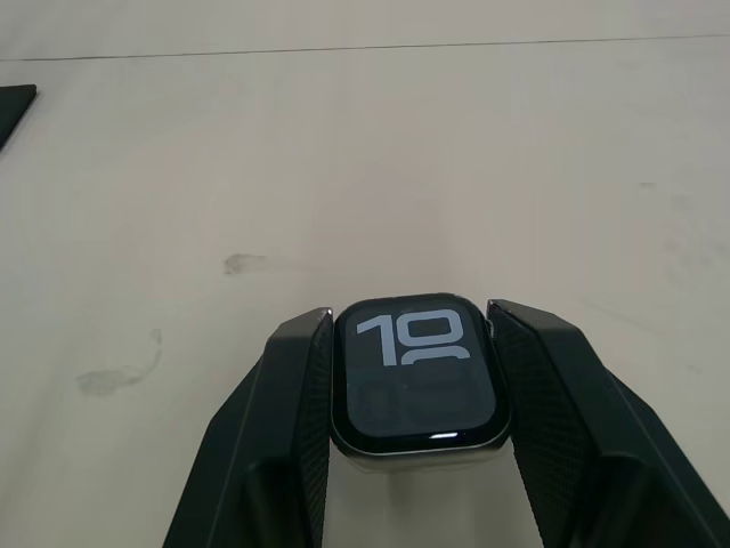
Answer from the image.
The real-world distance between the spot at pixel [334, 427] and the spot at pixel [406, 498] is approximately 28 mm.
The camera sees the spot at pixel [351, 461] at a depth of 80 mm.
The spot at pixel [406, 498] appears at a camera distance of 95 mm.
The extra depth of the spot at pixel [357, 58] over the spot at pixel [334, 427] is 149 mm.
